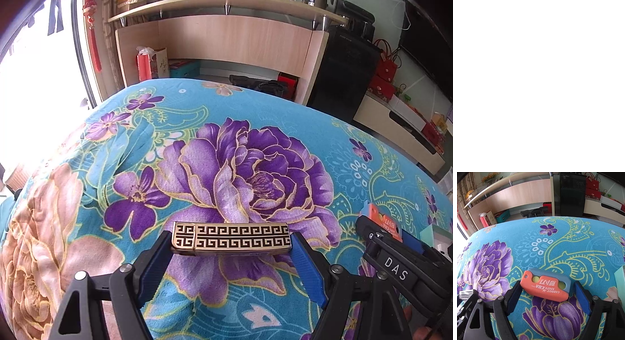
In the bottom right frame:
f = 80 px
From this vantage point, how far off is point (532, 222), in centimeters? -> The camera is 22.1 cm from point (532, 222).
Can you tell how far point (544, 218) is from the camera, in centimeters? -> 22.5 cm.
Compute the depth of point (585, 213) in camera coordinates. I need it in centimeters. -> 96.9 cm from the camera.
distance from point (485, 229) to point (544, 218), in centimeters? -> It comes to 27.2 cm.
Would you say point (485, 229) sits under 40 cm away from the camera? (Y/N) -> Y
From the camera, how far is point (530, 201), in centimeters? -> Around 103.6 cm.
